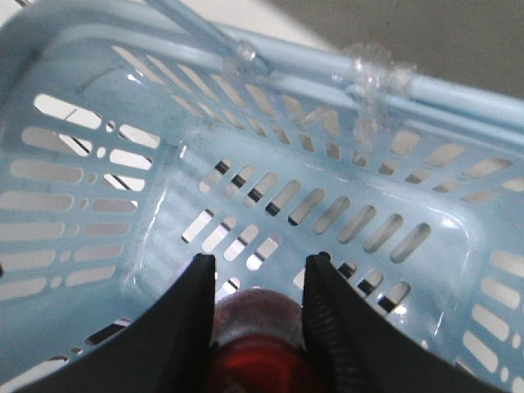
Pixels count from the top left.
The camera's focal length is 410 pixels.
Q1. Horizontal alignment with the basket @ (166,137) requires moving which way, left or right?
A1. I'm going with left.

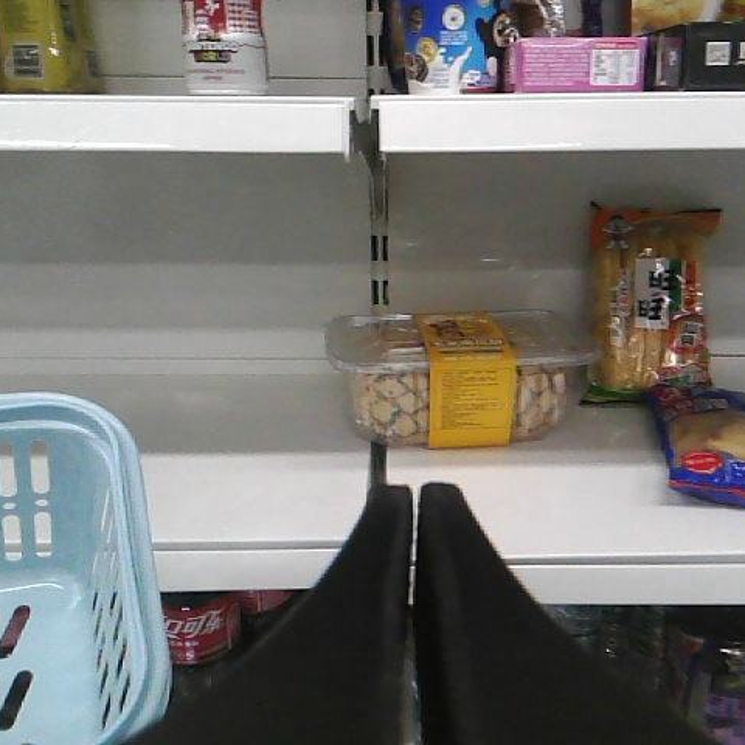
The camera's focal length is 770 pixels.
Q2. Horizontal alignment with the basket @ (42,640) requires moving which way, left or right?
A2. I'm going with left.

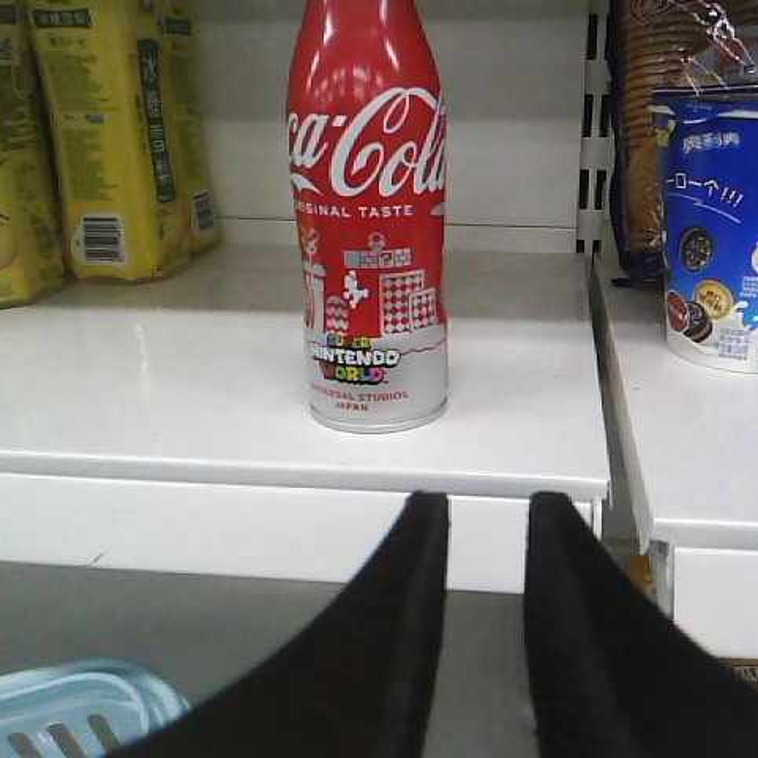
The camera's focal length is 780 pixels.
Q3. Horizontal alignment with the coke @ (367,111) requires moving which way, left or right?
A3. I'm going with left.

